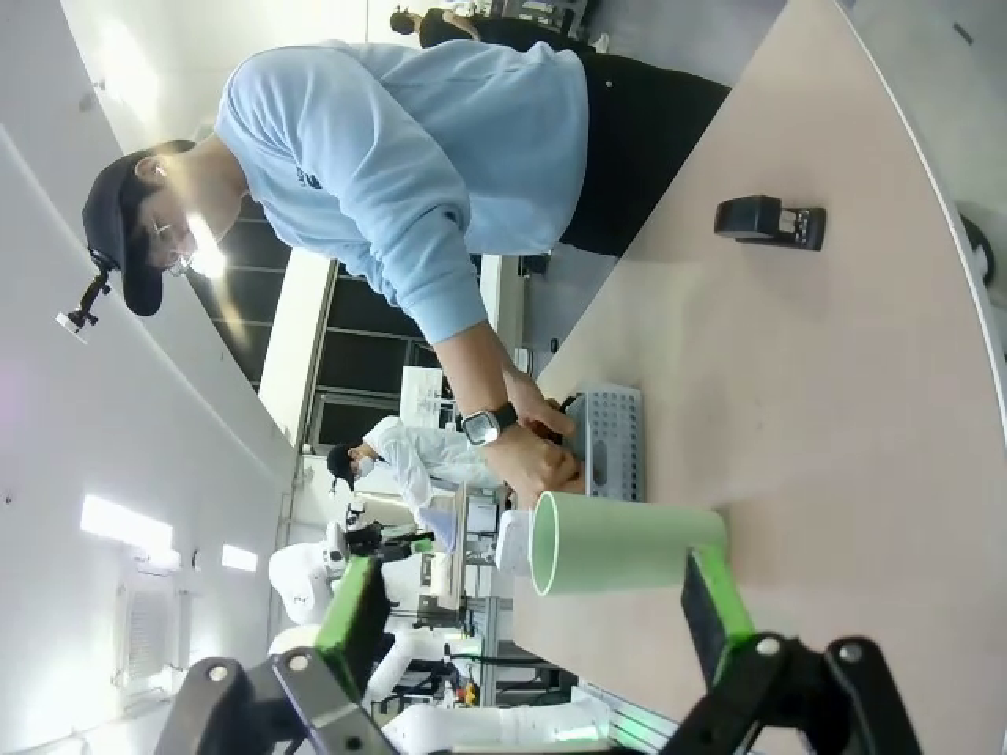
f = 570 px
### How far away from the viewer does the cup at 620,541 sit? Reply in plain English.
From the lens, the cup at 620,541 is about 43.0 cm away.

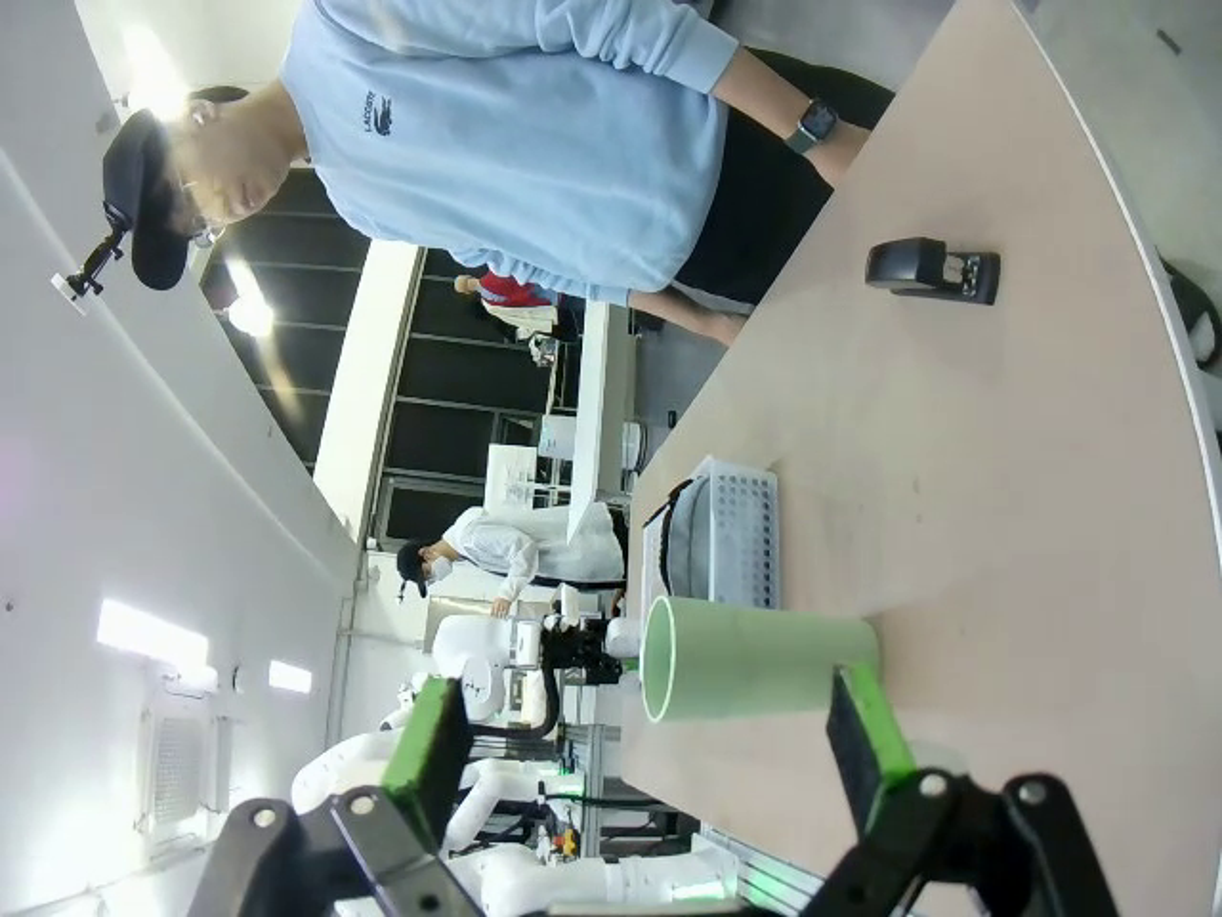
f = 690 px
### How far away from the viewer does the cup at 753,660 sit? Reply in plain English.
From the lens, the cup at 753,660 is about 43.1 cm away.

